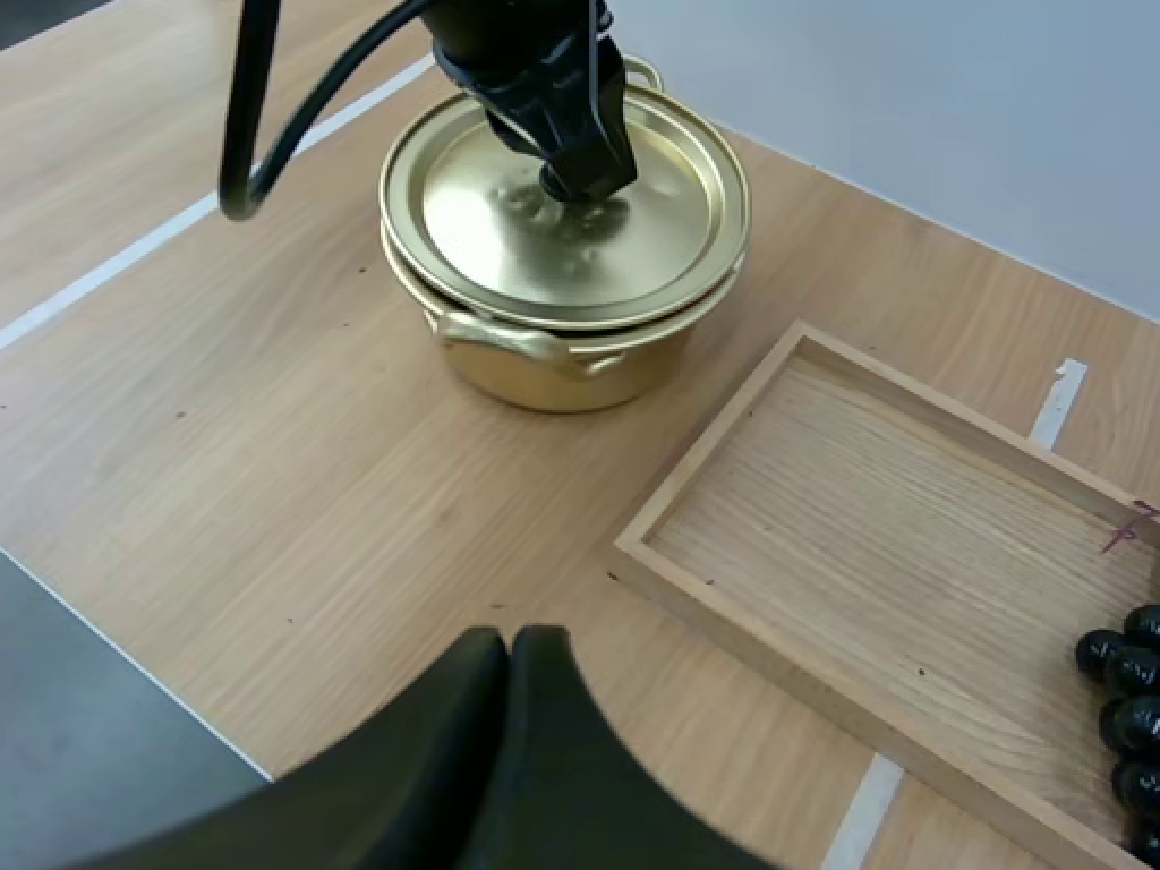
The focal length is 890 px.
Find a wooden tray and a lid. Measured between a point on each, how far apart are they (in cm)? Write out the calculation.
Wooden tray: at (896, 556), depth ≈ 38.0 cm
Lid: at (467, 216), depth ≈ 39.5 cm
Offset in the image plane ≈ 24.0 cm
Depth offset = 39.5 − 38.0 = 1.5 cm
Straight-line distance = √(offset in the image plane² + depth offset²) = √(24.0² + 1.5²) = 24.0 cm
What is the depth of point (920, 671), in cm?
34.9
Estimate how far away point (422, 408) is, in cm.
42.1
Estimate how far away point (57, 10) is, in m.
1.745
